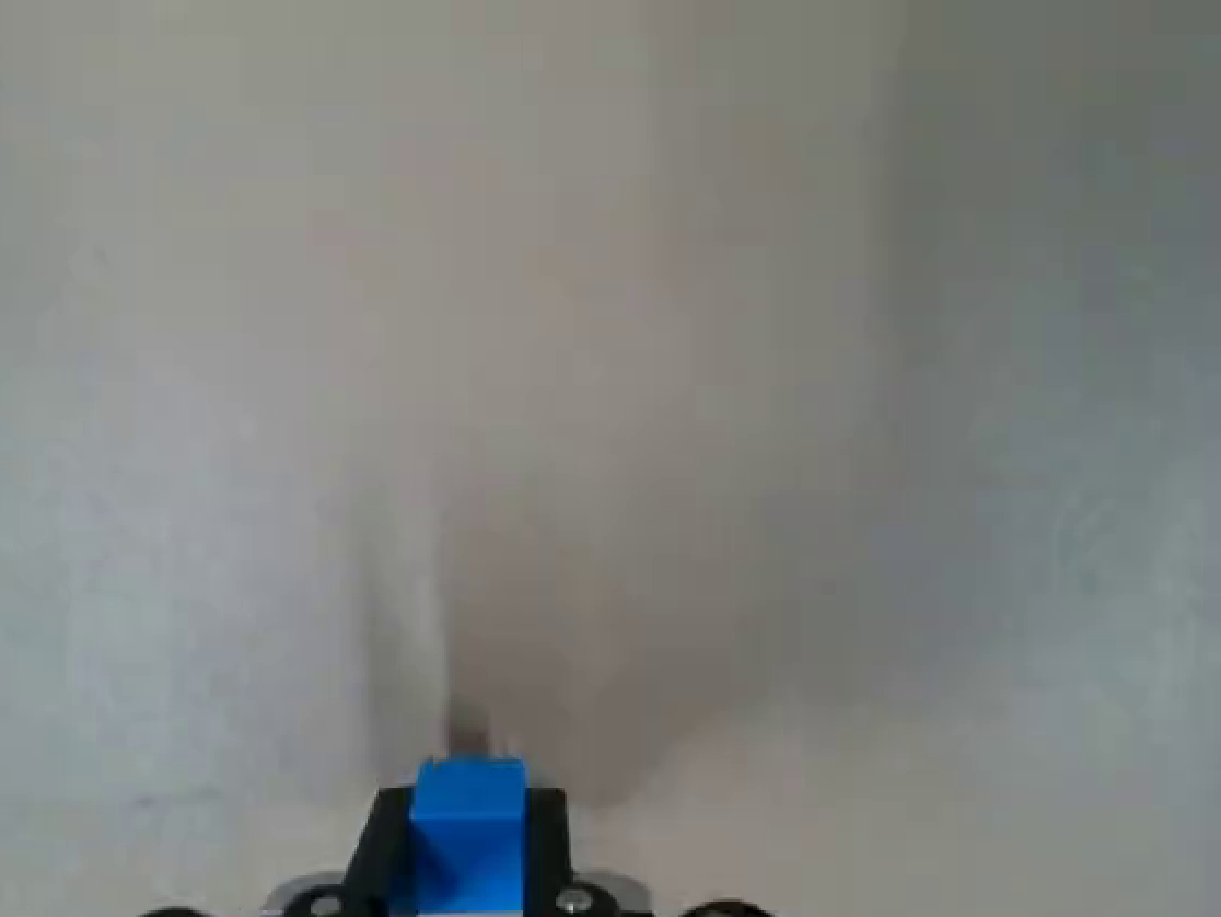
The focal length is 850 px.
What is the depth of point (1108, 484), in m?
0.162
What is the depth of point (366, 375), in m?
0.161
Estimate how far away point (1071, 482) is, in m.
0.162
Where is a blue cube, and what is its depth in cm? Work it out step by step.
Location: (469, 826)
Edge pixels: (468, 760), (468, 913)
Span in pixels = 913 - 760 = 153 px
Physical span ~ 2.5 cm
Depth = focal length * physical span / span in pixels = 850 * 2.5 / 153 = 13.9 cm
